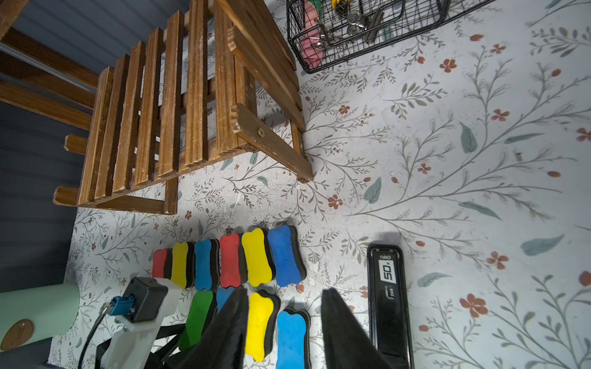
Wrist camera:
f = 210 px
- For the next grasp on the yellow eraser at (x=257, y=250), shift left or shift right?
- left
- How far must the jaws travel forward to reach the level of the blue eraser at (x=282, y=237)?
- approximately 15.8 centimeters
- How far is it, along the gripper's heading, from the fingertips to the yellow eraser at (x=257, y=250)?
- approximately 16.2 centimeters
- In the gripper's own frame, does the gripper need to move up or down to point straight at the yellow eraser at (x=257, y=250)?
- down
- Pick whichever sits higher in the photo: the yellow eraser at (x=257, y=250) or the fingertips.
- the yellow eraser at (x=257, y=250)
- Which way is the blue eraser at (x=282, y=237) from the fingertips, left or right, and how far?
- 0.8 centimeters to the left
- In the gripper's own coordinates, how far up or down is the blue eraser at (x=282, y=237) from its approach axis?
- 10.3 centimeters down
